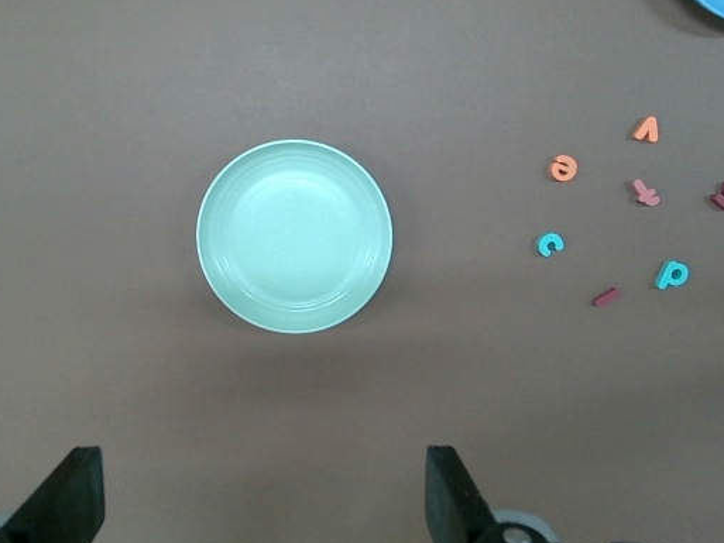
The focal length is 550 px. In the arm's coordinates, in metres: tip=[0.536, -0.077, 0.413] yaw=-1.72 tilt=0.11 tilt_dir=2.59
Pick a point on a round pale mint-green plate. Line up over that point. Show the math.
Round pale mint-green plate: pixel (294, 232)
Going straight down, the gripper lands at: (308, 236)
Offset right in the image ≈ -0.014 m
Offset up in the image ≈ 0.004 m
Image right, in the arm's axes = (cos(yaw), sin(yaw)) = (cos(-1.72), sin(-1.72)) = (-0.149, -0.989)
Image up, in the arm's axes = (-sin(yaw), cos(yaw)) = (0.989, -0.149)
Move = offset right · image right + offset up · image up = -0.014 · (-0.149, -0.989) + 0.004 · (0.989, -0.149) = (0.006, 0.013) m
Goal = tip + move = (0.536, -0.077) + (0.006, 0.013) = (0.542, -0.064) m
Distance to move = √(0.006² + 0.013²) = 0.014 m
Lined up to begin with (within 0.02 m)? 0.014 < 0.02, so yes
